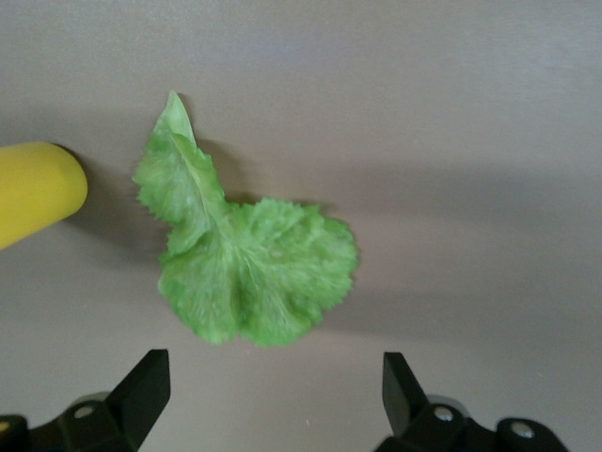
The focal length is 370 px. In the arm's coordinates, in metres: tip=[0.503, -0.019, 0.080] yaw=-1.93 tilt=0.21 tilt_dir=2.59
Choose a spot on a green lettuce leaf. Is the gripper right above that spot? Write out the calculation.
Green lettuce leaf: at (249, 269)
Going straight down, the gripper lands at: (290, 284)
Error right in the picture ≈ -0.024 m
Error up in the picture ≈ 0.010 m
Picture right, in the arm's axes = (cos(yaw), sin(yaw)) = (cos(-1.93), sin(-1.93)) = (-0.352, -0.936)
Picture up, in the arm's axes = (-sin(yaw), cos(yaw)) = (0.936, -0.352)
Move = error right · picture right + error up · picture up = -0.024 · (-0.352, -0.936) + 0.010 · (0.936, -0.352) = (0.018, 0.019) m
Target = tip + move = (0.503, -0.019) + (0.018, 0.019) = (0.521, 0.000) m
Length of the move = √(0.018² + 0.019²) = 0.026 m
Lined up (within 0.02 m)? 0.026 ≥ 0.02, so no
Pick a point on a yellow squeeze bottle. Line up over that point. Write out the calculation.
Yellow squeeze bottle: at (33, 187)
Going straight down, the gripper lands at: (290, 284)
Error right in the picture ≈ -0.125 m
Error up in the picture ≈ 0.071 m
Picture right, in the arm's axes = (cos(yaw), sin(yaw)) = (cos(-1.93), sin(-1.93)) = (-0.352, -0.936)
Picture up, in the arm's axes = (-sin(yaw), cos(yaw)) = (0.936, -0.352)
Move = error right · picture right + error up · picture up = -0.125 · (-0.352, -0.936) + 0.071 · (0.936, -0.352) = (0.110, 0.092) m
Target = tip + move = (0.503, -0.019) + (0.110, 0.092) = (0.613, 0.073) m
Length of the move = √(0.110² + 0.092²) = 0.143 m
Lined up to begin with (within 0.02 m)? 0.143 ≥ 0.02, so no
